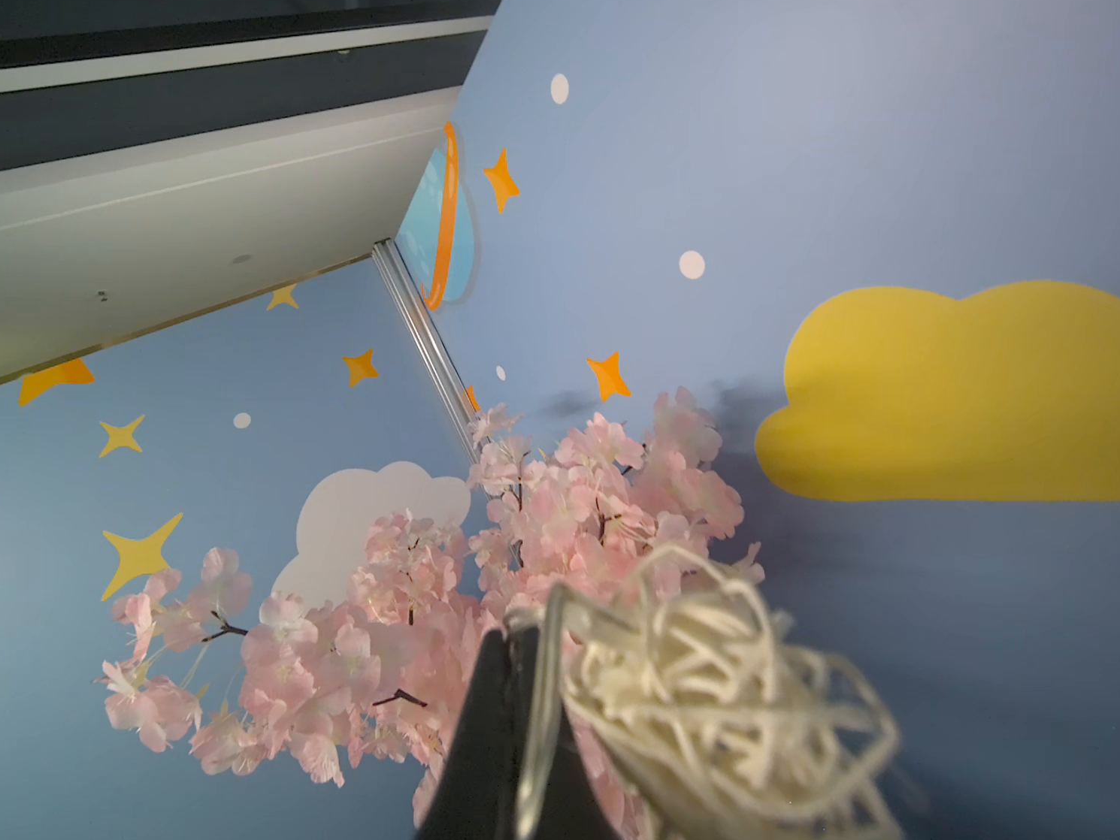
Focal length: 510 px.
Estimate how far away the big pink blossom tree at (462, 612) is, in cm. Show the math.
True size ≈ 34.3 cm
Opposite edges: (190, 746), (725, 483)
Apparent size = √((725 - 190)² + (746 - 483)²) = 596 px
Depth = focal length × true size / apparent size = 510 × 34.3 / 596 = 29.4 cm
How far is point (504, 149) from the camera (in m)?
0.518
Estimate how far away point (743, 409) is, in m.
0.385
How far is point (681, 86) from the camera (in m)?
0.339
